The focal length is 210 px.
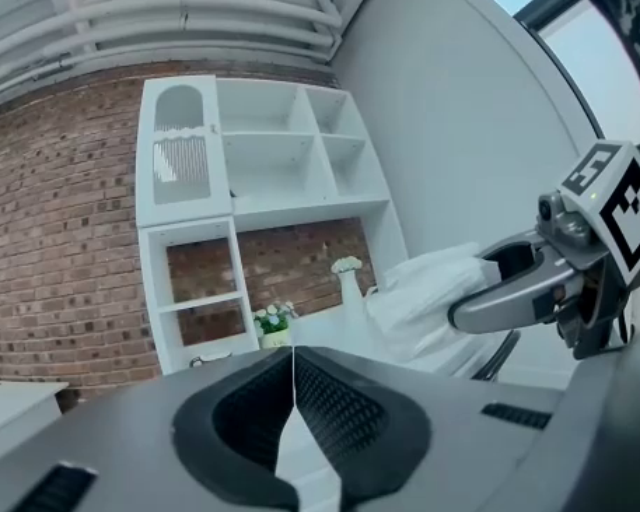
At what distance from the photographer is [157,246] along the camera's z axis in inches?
23.31

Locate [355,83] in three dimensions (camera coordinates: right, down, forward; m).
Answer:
(0.285, -1.225, 1.249)

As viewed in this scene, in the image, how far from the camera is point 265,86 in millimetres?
772

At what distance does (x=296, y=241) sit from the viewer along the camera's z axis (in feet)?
3.436

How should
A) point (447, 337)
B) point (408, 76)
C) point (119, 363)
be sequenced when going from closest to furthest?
point (447, 337) → point (119, 363) → point (408, 76)

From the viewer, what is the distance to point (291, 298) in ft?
3.270

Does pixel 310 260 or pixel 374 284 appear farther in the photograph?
pixel 374 284

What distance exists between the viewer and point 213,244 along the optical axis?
862 mm

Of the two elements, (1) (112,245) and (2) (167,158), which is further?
(1) (112,245)

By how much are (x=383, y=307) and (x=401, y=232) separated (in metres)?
0.832

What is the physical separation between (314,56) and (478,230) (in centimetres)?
156.2

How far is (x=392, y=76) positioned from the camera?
1006 mm

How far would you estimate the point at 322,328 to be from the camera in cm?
91.5

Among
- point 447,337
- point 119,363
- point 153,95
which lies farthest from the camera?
point 119,363

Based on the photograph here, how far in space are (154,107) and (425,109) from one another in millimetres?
1252

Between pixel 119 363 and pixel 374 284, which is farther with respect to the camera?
pixel 374 284

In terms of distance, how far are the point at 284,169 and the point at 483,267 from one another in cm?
99.8

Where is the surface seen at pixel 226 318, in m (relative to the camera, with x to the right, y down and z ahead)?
(-0.402, 0.277, 0.845)

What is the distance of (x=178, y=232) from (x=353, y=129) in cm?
95.4

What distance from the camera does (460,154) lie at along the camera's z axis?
0.870 m

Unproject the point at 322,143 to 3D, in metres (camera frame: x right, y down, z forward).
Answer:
(0.020, -0.476, 0.826)

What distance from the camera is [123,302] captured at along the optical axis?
65.4 centimetres

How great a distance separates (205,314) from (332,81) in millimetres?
1835
